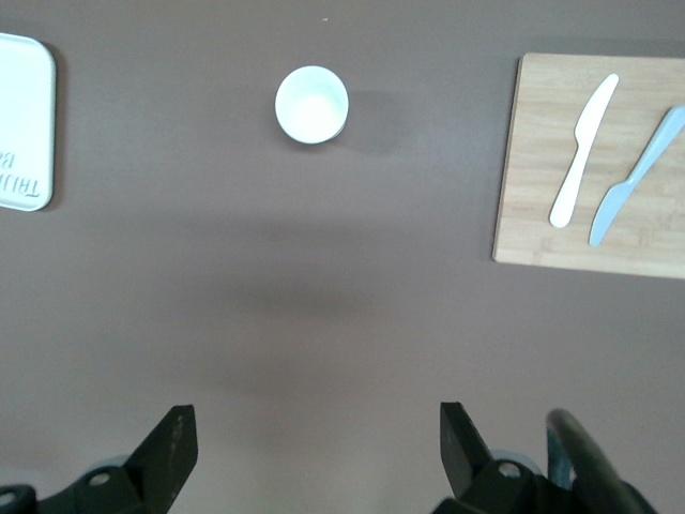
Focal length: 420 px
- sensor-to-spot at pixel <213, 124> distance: 52.1 cm.
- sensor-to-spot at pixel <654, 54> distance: 45.3 cm.
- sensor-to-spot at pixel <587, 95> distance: 45.5 cm.
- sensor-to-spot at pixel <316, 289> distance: 54.6 cm.
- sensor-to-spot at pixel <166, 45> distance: 50.9 cm.
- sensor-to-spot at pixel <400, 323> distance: 54.2 cm.
